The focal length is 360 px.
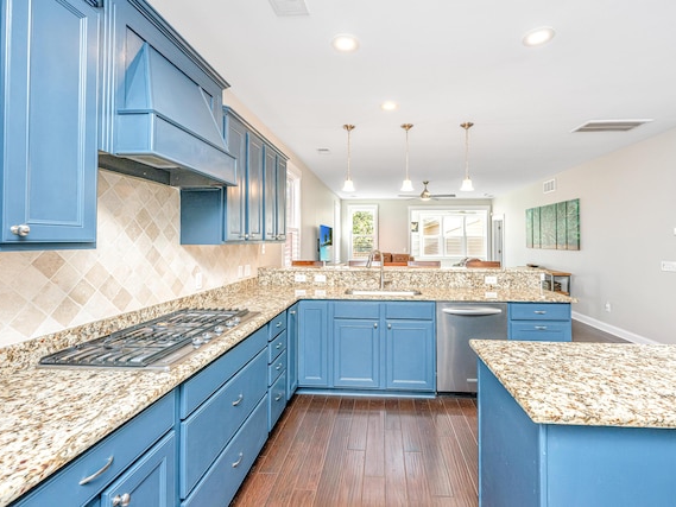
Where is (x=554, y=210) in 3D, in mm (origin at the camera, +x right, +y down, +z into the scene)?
(4142, -824, 7168)

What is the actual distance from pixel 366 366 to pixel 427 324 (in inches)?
24.8

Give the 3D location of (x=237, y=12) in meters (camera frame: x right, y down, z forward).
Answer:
(-0.57, -1.35, 2.02)

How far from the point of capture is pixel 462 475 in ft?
7.02

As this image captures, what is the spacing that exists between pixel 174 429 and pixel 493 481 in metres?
1.27

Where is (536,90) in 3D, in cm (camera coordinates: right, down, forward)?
(167, -138, 315)

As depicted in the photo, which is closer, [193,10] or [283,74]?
[193,10]

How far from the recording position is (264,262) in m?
4.01

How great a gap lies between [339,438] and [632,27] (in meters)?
3.18

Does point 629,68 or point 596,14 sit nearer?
point 596,14

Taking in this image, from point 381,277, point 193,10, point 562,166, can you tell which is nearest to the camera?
point 193,10

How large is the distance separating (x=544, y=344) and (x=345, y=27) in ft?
6.70

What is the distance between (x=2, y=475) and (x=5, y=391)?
557 mm

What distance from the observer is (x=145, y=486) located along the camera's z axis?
1.14 metres

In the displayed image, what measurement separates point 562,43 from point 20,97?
2.87 metres

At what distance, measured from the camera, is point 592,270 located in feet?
19.5

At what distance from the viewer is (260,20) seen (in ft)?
6.90

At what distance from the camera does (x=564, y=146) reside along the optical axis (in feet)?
16.5

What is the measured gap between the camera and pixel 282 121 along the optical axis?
12.8ft

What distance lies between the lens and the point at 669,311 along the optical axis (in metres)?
4.38

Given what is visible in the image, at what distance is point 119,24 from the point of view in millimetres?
1348

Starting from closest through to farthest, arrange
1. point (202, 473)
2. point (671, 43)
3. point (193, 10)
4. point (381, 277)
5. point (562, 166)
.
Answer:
point (202, 473)
point (193, 10)
point (671, 43)
point (381, 277)
point (562, 166)

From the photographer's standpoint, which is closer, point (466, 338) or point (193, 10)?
point (193, 10)
